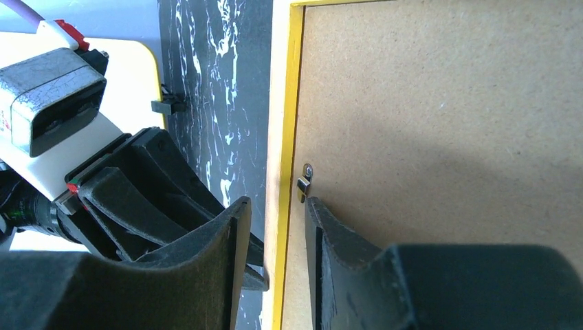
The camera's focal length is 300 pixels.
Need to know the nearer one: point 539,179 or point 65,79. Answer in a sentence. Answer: In the depth comparison of point 539,179 and point 65,79, the closer one is point 539,179.
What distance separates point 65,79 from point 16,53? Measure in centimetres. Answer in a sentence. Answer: The vector from point 65,79 to point 16,53 has a length of 32.1 centimeters.
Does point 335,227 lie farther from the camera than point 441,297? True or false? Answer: True.
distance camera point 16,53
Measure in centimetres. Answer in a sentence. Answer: The range from the camera to point 16,53 is 34.9 centimeters.
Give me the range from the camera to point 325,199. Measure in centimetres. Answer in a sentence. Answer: The z-distance from the camera to point 325,199 is 14.7 centimeters.
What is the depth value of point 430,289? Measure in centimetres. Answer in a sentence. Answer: From the lens, point 430,289 is about 3.1 centimeters away.
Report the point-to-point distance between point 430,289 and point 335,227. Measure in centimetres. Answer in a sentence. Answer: Between point 430,289 and point 335,227, the distance is 6.9 centimeters.
